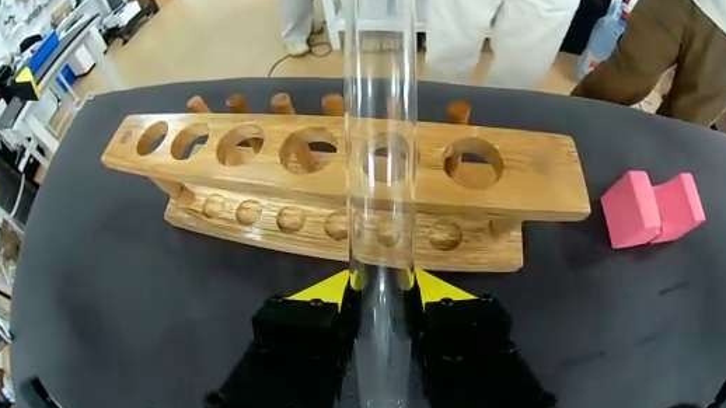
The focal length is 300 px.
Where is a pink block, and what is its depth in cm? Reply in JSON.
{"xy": [628, 204], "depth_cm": 15.0}
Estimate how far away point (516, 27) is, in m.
0.53
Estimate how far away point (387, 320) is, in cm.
8.9
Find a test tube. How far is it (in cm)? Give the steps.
Position in the image: (379, 38)
Endpoints: (348, 189), (414, 189)
Size in the image = 414 - 348 = 66 px
True size ~ 2.0 cm
Depth = focal length * true size / size in the image = 300 * 2.0 / 66 = 9.1 cm
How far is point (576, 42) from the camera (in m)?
1.36
